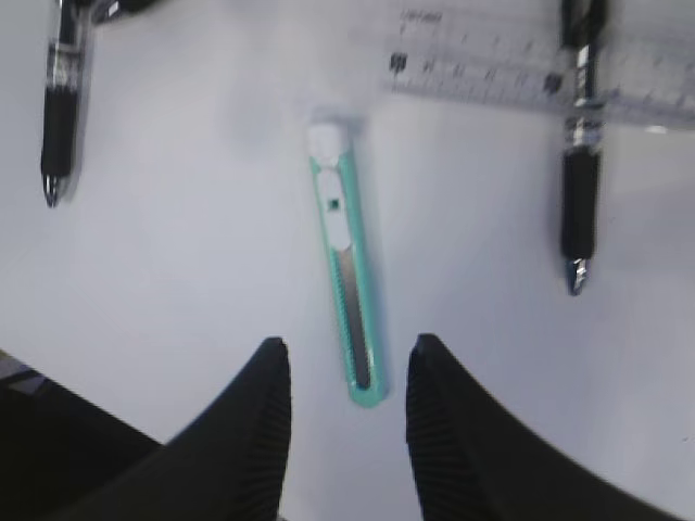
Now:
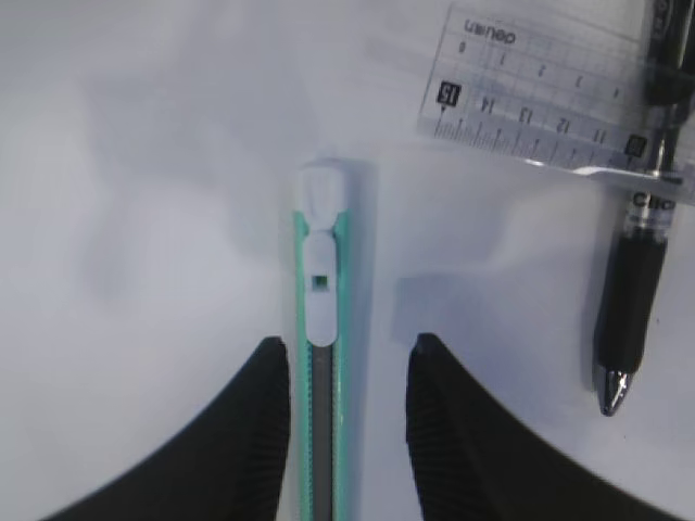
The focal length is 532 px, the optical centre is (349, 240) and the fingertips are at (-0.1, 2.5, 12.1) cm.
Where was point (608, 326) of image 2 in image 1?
[562, 225]
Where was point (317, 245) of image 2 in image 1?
[328, 179]
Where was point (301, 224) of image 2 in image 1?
[314, 165]
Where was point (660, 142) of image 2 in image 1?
[580, 76]
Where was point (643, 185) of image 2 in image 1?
[569, 111]
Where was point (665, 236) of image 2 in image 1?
[598, 148]
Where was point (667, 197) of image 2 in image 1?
[592, 118]
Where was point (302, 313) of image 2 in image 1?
[324, 228]
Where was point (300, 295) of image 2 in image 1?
[321, 216]
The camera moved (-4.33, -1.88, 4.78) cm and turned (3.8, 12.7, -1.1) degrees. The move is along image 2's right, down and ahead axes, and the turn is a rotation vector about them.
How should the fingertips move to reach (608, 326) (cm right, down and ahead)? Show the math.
In image 1: (562, 225)
Lens distortion: small
With the camera's turn undone = (562, 225) rotated by (-3.8, -12.7, 1.1) degrees = (434, 263)
Shift in x = 434 - 608 = -174 px
Pixels from centre = 434 - 349 = 85 px
Depth = (focal length * move right - pixels from centre * move ahead) / shift = (532 * (-4.33) - 85 * 4.78) / (-174) = (-2303.56 - 406.3) / (-174) = -2709.86 / (-174) = 15.6 cm
Right of the camera = (x - centre x) * depth / focal length = (608 - 349) * 15.6 / 532 = 7.6 cm
Down from the camera = (y - centre y) * depth / focal length = (326 - 240) * 15.6 / 532 = 2.5 cm
From the fingertips = (right, down, depth) - fingertips = (7.6, 2.5, 15.6) - (-0.1, 2.5, 12.1) = (7.7, 0.0, 3.5) cm
Between the fingers? no
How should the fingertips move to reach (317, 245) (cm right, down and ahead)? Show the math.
In image 1: (328, 179)
Lens distortion: small
With the camera's turn undone = (328, 179) rotated by (-3.8, -12.7, 1.1) degrees = (208, 212)
Shift in x = 208 - 317 = -109 px
Pixels from centre = 208 - 349 = -141 px
Depth = (focal length * move right - pixels from centre * move ahead) / shift = (532 * (-4.33) - (-141) * 4.78) / (-109) = (-2303.56 - (-673.98)) / (-109) = -1629.58 / (-109) = 15.0 cm
Right of the camera = (x - centre x) * depth / focal length = (317 - 349) * 15.0 / 532 = -0.9 cm
Down from the camera = (y - centre y) * depth / focal length = (245 - 240) * 15.0 / 532 = 0.1 cm
From the fingertips = (right, down, depth) - fingertips = (-0.9, 0.1, 15.0) - (-0.1, 2.5, 12.1) = (-0.8, -2.4, 2.9) cm
Between the fingers? no
